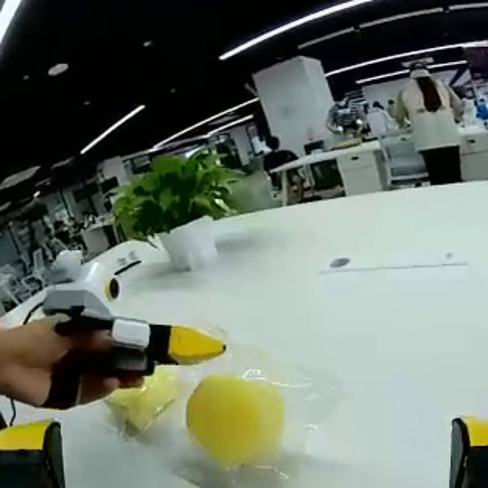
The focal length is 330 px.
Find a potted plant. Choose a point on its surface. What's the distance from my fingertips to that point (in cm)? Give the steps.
Where the fingertips would meet: at (284, 415), depth ~ 12.8 cm
Potted plant: at (149, 216), depth ~ 82.9 cm
Ahead = object depth - fingertip depth = 82.9 - 12.8 = 70.1 cm
Right of the fingertips ~ -29.6 cm
Down from the fingertips ~ -22.9 cm
Straight-line distance = sqrt(ahead**2 + right**2 + down**2) = sqrt(70.1**2 + (-29.6)**2 + (-22.9)**2) = 79.5 cm
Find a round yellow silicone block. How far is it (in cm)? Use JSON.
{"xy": [235, 415], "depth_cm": 25.7}
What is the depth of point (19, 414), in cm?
46.0
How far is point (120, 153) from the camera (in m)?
5.562
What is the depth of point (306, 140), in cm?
544.3
